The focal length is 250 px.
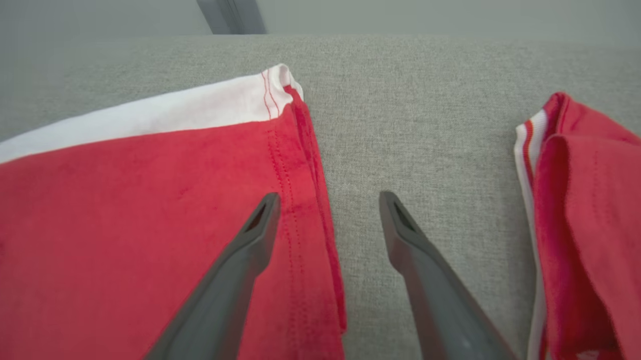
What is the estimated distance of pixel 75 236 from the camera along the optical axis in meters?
0.14

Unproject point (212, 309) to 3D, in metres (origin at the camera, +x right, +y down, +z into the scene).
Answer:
(-0.027, 0.032, 0.061)

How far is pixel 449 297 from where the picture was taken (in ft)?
0.20

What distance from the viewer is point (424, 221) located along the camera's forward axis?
0.421 ft

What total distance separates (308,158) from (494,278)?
111 millimetres

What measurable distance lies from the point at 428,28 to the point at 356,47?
14.72 inches

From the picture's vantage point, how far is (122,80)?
0.19m

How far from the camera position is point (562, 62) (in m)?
0.17

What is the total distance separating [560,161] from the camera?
4.15 inches

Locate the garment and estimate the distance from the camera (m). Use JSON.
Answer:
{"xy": [125, 225], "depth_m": 0.137}

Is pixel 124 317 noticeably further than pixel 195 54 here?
No

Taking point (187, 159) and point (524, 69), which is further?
point (524, 69)

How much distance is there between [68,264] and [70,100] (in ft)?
0.43

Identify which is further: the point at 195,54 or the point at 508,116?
the point at 195,54

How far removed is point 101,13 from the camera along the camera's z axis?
0.50m

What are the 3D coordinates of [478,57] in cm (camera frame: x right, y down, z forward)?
(11.7, -9.0, 17.8)

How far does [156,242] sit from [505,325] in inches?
6.97

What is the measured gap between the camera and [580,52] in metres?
0.18
